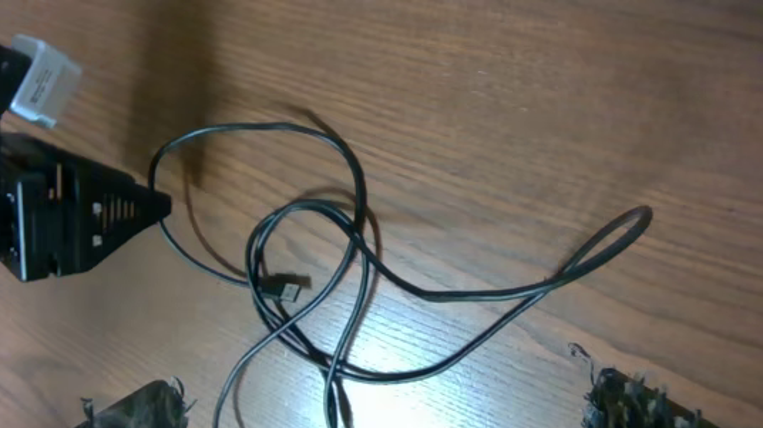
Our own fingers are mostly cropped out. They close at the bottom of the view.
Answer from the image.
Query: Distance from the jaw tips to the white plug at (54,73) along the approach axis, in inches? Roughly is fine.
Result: 8 in.
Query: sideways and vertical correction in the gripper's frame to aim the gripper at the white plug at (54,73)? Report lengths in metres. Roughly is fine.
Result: Left: 0.17 m, up: 0.06 m.
